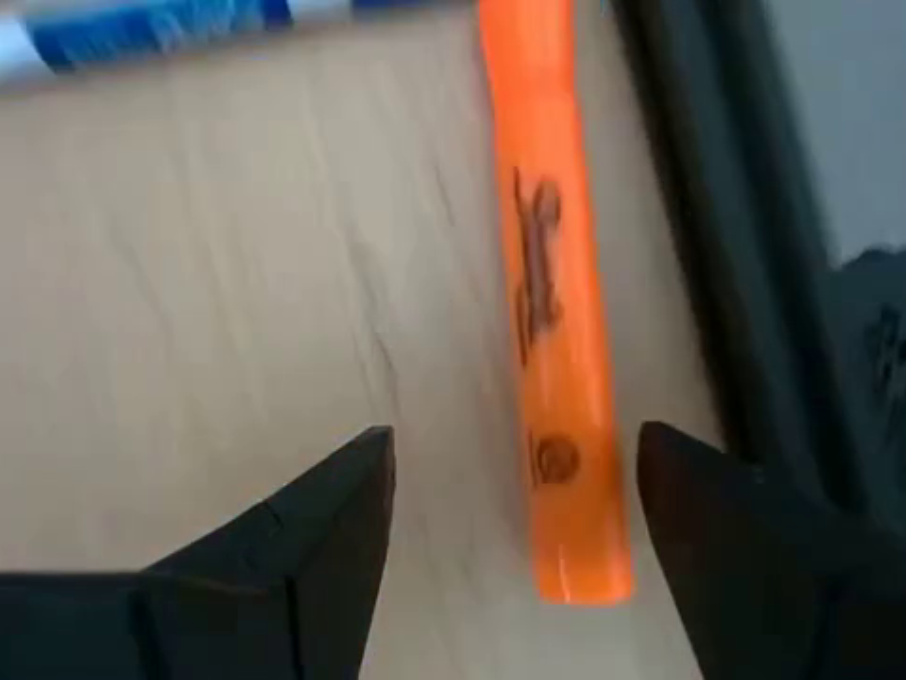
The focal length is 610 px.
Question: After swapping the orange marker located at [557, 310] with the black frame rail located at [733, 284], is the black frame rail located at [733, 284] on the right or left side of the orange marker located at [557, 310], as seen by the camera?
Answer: left

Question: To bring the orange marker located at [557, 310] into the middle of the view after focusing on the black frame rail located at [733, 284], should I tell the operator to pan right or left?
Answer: left

